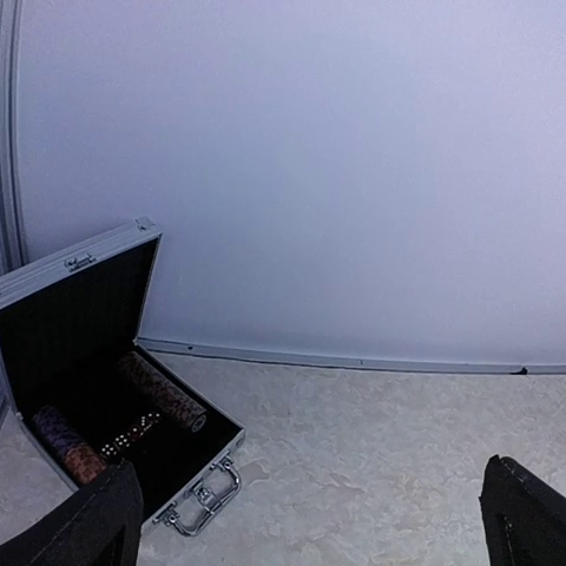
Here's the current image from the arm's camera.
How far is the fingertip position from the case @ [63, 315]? approx. 0.368m
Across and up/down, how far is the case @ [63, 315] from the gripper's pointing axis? left by 0.242m, down by 0.104m
